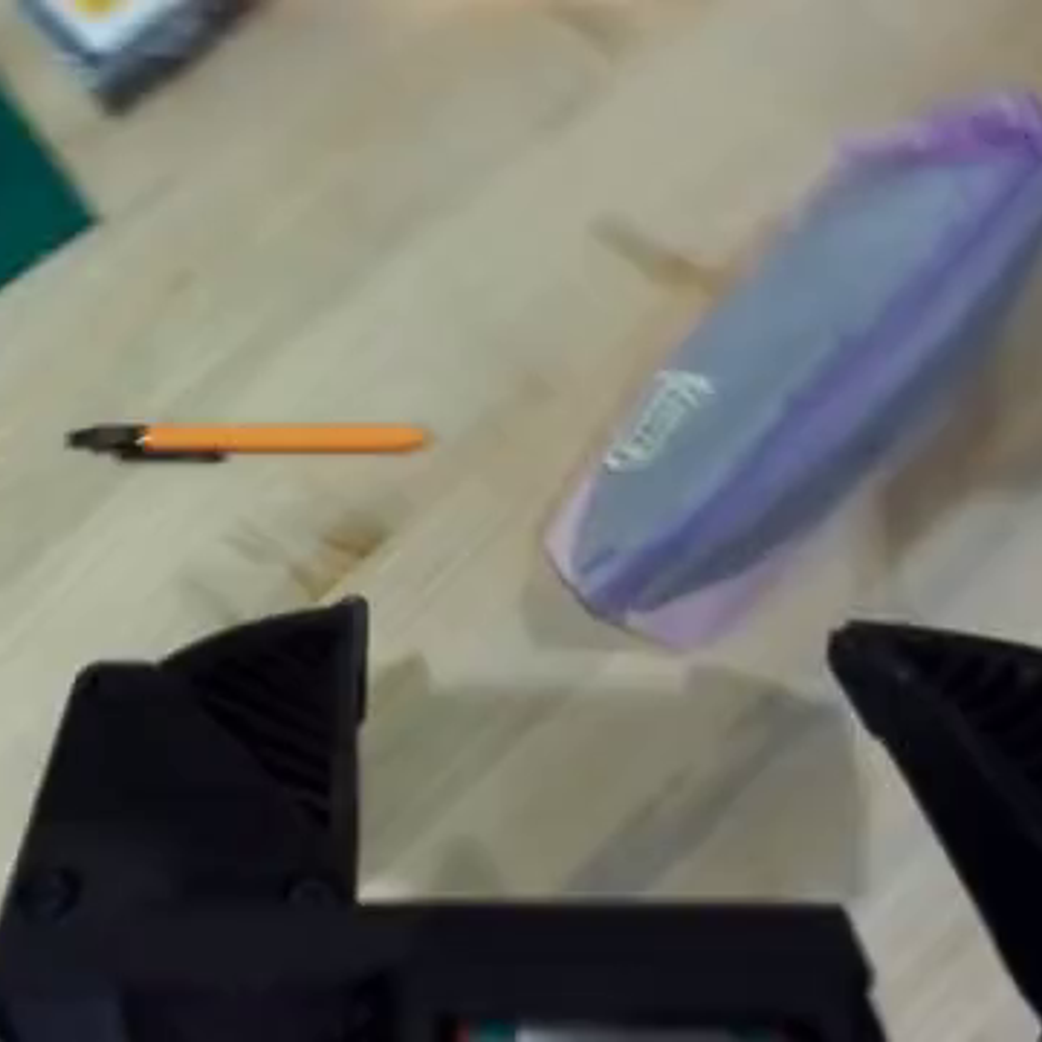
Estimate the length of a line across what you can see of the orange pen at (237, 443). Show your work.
Real size ≈ 14.4 cm
Opposite edges: (70, 445), (426, 441)
Size in the image = √((426 − 70)² + (445 − 441)²) = 356 px
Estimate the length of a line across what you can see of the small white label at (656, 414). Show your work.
Real size ≈ 4.1 cm
Opposite edges: (607, 468), (696, 373)
Size in the image = √((696 − 607)² + (468 − 373)²) = 130 px
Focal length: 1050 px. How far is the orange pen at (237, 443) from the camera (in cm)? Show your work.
Depth = focal length × real size / size in the image = 1050 × 14.4 / 356 = 42.5 cm
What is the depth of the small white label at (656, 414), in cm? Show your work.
Depth = focal length × real size / size in the image = 1050 × 4.1 / 130 = 33.1 cm
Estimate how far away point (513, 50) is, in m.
0.44
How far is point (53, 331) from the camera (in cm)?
43.8
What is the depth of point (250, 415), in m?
0.42
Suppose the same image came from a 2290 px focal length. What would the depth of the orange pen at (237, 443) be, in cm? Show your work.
Depth = focal length × real size / size in the image = 2290 × 14.4 / 356 = 92.6 cm
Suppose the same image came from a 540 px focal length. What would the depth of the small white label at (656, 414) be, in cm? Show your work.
Depth = focal length × real size / size in the image = 540 × 4.1 / 130 = 17.0 cm
